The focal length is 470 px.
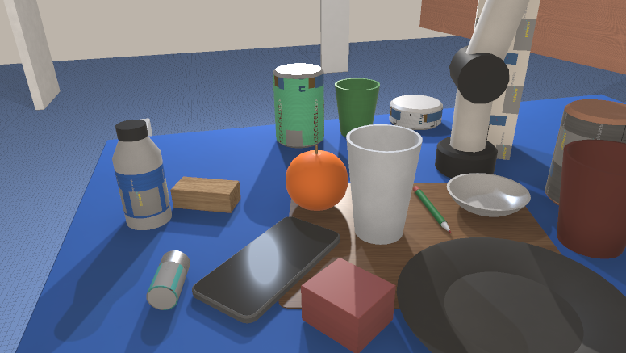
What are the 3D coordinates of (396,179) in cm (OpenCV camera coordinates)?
(7.7, 0.3, 43.5)

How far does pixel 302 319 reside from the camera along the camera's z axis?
380 mm

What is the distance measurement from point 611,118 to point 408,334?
31.0cm

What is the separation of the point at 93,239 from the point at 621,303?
1.607ft

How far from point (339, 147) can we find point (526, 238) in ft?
0.992

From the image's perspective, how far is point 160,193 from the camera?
19.70 inches

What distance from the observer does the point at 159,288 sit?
0.385m

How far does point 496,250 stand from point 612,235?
0.341ft

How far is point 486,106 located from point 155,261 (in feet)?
1.355

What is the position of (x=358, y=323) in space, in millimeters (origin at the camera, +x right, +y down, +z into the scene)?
(32, 104, 335)

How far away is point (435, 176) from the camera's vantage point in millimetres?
612

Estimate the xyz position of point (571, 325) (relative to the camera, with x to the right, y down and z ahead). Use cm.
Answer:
(20.1, 11.5, 36.8)

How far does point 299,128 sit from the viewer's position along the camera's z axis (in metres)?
0.683

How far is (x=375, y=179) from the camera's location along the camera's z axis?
0.436 metres

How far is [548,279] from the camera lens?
0.413m

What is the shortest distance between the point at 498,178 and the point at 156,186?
39.0cm

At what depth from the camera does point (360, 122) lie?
0.716m

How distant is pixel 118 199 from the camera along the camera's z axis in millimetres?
569
